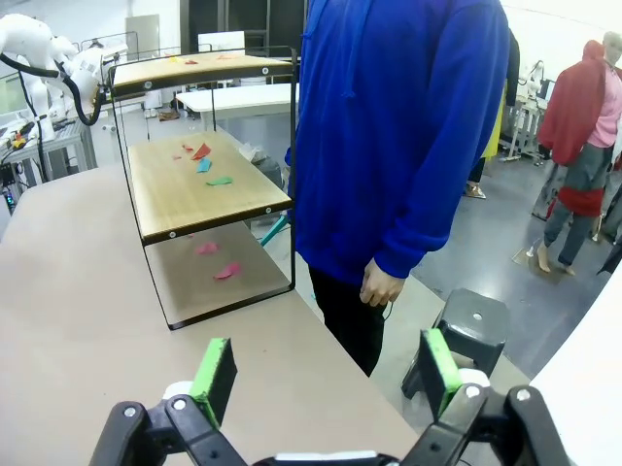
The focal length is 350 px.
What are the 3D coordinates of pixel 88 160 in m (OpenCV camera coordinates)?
(-1.595, -0.584, 2.114)

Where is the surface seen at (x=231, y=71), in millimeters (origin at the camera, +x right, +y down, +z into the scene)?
(-87, -186, 345)

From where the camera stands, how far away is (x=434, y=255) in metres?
2.027

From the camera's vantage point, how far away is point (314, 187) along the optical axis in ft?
2.366

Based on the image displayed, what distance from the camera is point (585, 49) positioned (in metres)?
1.343

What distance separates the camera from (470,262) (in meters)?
1.979

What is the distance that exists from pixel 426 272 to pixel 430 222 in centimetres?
139.8

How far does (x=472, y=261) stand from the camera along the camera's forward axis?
77.93 inches

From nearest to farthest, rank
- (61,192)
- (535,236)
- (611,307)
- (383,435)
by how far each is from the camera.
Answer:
(383,435) < (611,307) < (61,192) < (535,236)

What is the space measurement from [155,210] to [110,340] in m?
0.209

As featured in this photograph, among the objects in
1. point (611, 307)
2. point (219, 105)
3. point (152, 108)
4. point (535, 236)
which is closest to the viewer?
point (611, 307)

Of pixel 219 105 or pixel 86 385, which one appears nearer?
pixel 86 385

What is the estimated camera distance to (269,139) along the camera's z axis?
119.37 inches

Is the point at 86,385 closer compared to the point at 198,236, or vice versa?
the point at 86,385

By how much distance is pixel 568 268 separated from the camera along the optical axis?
1.909 meters

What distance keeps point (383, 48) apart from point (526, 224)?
248.0 centimetres

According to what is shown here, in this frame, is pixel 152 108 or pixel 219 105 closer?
pixel 219 105

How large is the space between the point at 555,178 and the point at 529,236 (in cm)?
51.4

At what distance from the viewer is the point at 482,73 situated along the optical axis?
44.5 cm

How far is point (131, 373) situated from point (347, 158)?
19.36 inches

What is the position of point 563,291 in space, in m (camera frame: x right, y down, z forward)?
(1.522, 0.300, 1.724)

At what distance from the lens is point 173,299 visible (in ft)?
1.743

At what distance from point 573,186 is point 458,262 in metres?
0.865
